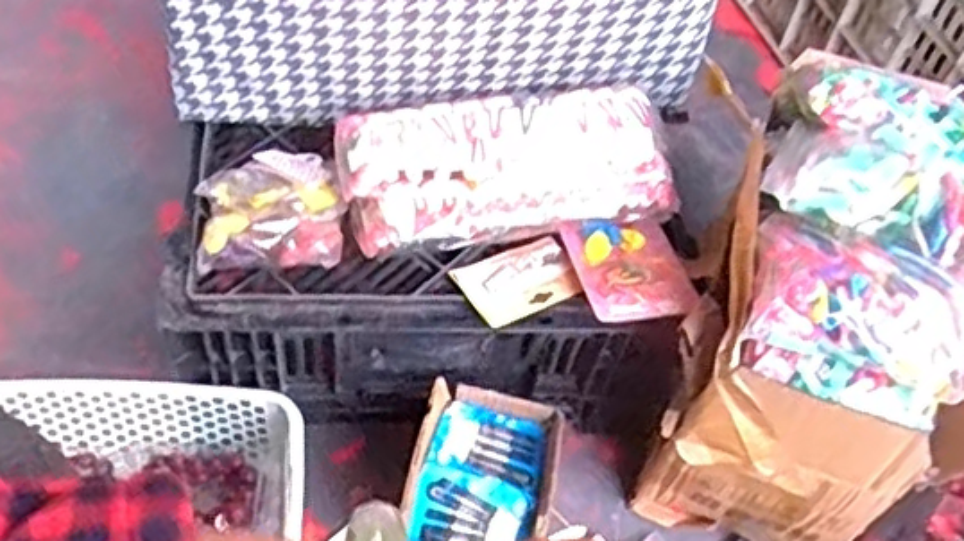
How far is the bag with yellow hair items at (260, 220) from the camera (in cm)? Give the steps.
Endpoints: (194, 192), (339, 192)
Real size ~ 10.1 cm
Size in pixels = 339 - 194 = 145 px
Focal length ~ 1000 px
Depth = focal length * real size / size in pixels = 1000 * 10.1 / 145 = 69.7 cm
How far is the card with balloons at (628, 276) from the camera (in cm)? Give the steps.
Endpoints: (559, 226), (695, 304)
Real size ~ 11.2 cm
Size in pixels = sqrt((695 - 559)**2 + (304 - 226)**2) = 157 px
Depth = focal length * real size / size in pixels = 1000 * 11.2 / 157 = 71.3 cm
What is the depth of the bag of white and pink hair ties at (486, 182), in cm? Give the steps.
Endpoints: (341, 189), (663, 148)
Real size ~ 23.3 cm
Size in pixels = sqrt((663 - 341)**2 + (189 - 148)**2) = 325 px
Depth = focal length * real size / size in pixels = 1000 * 23.3 / 325 = 71.7 cm
